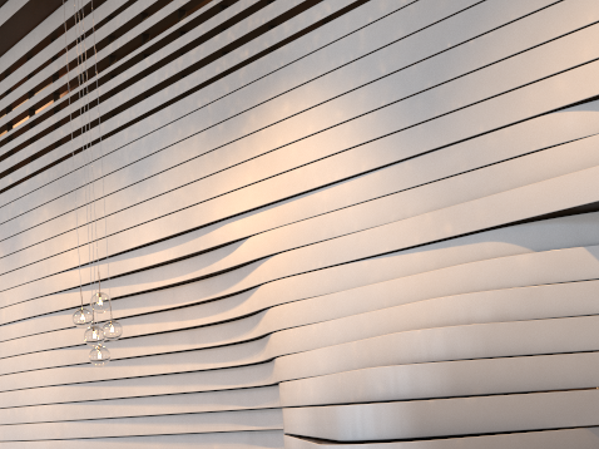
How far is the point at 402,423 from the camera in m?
5.15

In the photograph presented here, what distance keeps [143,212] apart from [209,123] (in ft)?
3.86

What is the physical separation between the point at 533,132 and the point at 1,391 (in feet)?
25.3

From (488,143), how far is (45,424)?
20.3 feet

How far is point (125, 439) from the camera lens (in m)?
10.1

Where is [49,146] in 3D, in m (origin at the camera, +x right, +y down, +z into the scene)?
(-2.46, -0.78, 10.84)

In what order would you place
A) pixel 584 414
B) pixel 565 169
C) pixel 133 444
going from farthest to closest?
pixel 133 444 > pixel 565 169 > pixel 584 414

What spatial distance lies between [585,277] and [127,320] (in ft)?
16.6

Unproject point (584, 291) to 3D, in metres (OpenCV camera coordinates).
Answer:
(1.41, 0.35, 5.73)

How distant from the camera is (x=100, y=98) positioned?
10.1 metres

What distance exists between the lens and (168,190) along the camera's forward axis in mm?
8988

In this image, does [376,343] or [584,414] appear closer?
[584,414]

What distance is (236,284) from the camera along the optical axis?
334 inches

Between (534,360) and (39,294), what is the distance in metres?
6.54

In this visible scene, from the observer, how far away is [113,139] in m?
9.75

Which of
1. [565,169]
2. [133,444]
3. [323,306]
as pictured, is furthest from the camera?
[133,444]

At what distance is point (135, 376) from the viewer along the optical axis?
398 inches

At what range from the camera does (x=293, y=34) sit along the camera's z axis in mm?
7806

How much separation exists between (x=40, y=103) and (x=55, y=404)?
308 cm

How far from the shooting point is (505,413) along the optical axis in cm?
530

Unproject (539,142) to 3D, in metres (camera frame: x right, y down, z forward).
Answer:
(1.24, -0.41, 6.09)

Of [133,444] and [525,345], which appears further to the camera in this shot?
[133,444]

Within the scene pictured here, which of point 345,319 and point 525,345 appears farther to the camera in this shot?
point 345,319
